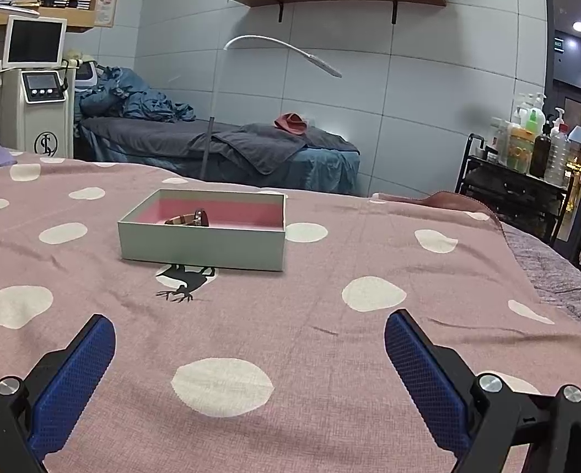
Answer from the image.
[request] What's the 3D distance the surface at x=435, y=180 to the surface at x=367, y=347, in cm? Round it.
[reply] Approximately 131 centimetres.
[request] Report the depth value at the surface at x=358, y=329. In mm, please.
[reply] About 277 millimetres from the camera.
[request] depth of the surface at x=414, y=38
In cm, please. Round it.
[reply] I'd estimate 126 centimetres.
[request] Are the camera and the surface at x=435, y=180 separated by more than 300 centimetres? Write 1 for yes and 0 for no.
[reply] 0
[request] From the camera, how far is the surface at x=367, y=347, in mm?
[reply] The surface at x=367, y=347 sits about 253 millimetres away.
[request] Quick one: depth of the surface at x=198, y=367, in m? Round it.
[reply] Roughly 0.22 metres.
